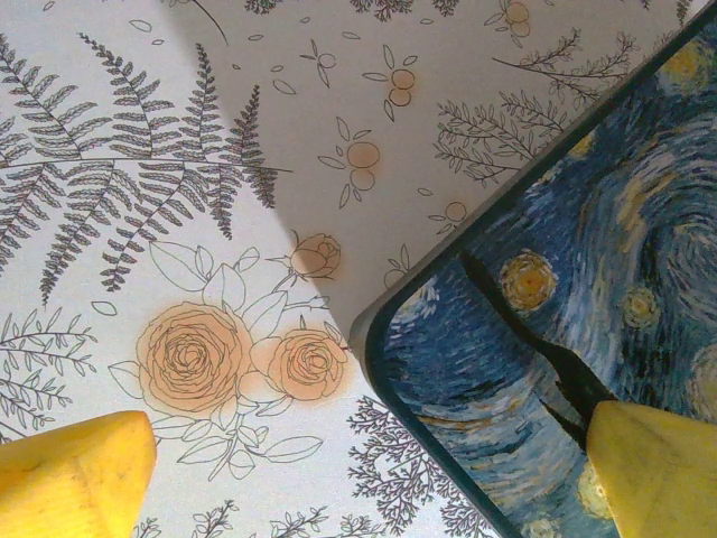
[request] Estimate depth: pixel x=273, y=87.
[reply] 172 mm
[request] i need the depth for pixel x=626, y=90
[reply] 104 mm
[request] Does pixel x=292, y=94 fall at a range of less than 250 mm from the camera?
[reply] Yes
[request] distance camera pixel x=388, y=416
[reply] 162 mm
